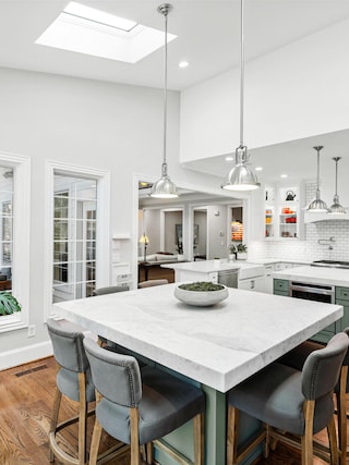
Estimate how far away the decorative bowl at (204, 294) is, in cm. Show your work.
Edges: (174, 294), (228, 294)
Real size ≈ 39.6 cm
Apparent size = 228 − 174 = 54 px
Focal length ≈ 320 px
Depth = focal length × real size / apparent size = 320 × 39.6 / 54 = 234.7 cm
